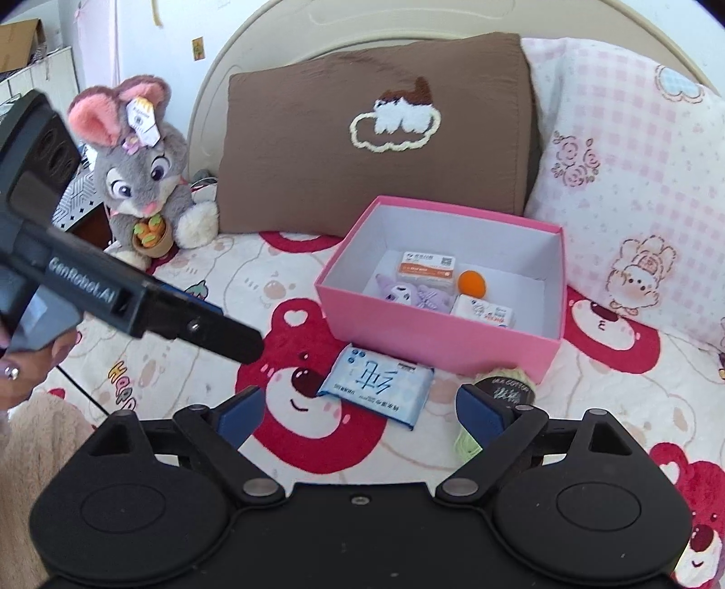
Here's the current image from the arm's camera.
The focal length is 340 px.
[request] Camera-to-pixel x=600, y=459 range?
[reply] 5 centimetres
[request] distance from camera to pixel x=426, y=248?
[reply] 54 centimetres
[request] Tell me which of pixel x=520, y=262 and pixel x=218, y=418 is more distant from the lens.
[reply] pixel x=520, y=262
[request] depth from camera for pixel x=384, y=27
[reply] 44 centimetres
